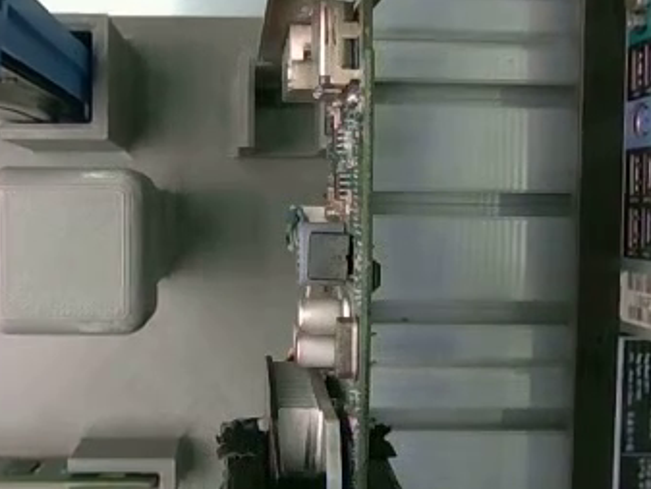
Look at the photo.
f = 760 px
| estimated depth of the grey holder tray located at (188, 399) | 271 millimetres. |
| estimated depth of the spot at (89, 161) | 262 millimetres. |
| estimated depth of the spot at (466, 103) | 279 millimetres. |
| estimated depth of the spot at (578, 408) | 274 millimetres. |
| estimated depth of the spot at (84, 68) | 224 millimetres. |
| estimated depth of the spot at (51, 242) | 126 millimetres. |
